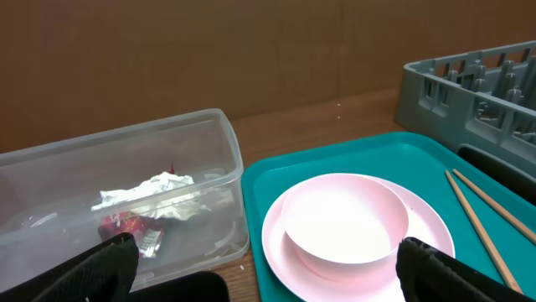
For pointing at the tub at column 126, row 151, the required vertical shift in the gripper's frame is down.
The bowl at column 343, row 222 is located 23.3 cm from the end effector's fingertips.
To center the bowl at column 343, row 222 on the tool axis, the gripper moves 8.5 cm right and 13.5 cm down.
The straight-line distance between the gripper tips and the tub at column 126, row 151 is 34.4 cm.
